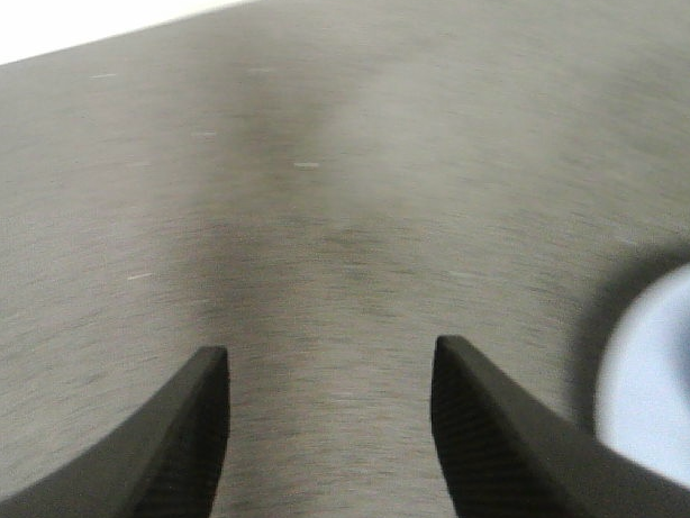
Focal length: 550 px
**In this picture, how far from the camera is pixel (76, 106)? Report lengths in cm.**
40.9 cm

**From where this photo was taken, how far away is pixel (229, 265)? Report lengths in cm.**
36.5 cm

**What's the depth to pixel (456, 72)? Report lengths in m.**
0.411 m

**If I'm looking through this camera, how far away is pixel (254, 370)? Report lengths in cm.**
34.3 cm

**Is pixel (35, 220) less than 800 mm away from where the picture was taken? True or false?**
true

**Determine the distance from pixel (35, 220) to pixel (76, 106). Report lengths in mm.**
94 mm

